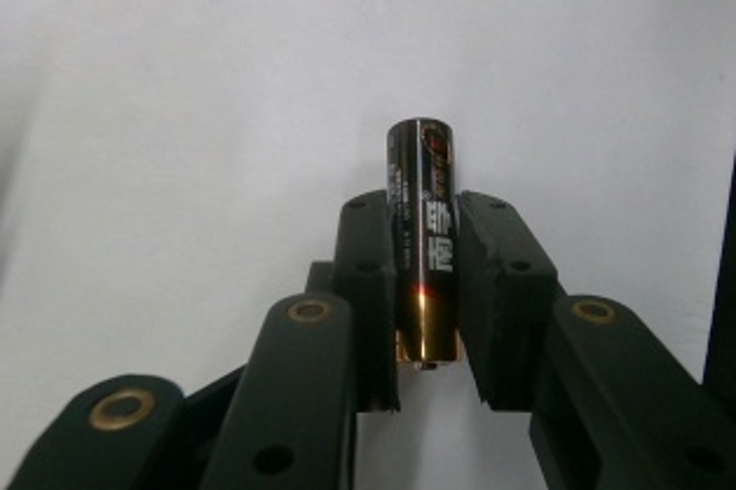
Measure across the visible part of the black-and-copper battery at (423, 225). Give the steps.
True span ≈ 5.0 cm
Opposite edges: (419, 120), (429, 366)
Apparent span = √((429 - 419)² + (366 - 120)²) = 246 px
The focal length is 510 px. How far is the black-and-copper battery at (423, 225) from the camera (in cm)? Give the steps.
Depth = focal length × true span / apparent span = 510 × 5.0 / 246 = 10.4 cm
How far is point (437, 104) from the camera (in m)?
0.124
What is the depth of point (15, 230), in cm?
11.2
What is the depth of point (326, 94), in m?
0.122
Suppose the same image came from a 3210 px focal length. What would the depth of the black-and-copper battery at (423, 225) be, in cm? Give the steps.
Depth = focal length × true span / apparent span = 3210 × 5.0 / 246 = 65.2 cm
